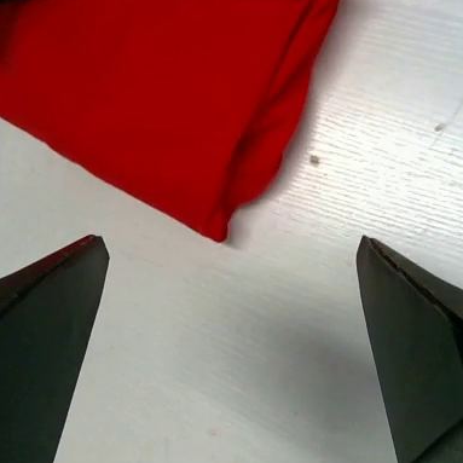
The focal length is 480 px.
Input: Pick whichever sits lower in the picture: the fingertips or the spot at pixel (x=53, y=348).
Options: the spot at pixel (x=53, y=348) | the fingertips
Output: the spot at pixel (x=53, y=348)
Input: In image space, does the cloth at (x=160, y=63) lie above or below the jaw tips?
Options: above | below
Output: above
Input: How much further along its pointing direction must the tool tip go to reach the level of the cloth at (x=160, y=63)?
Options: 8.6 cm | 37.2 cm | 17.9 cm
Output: 17.9 cm
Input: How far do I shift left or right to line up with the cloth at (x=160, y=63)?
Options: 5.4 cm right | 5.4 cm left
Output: 5.4 cm left
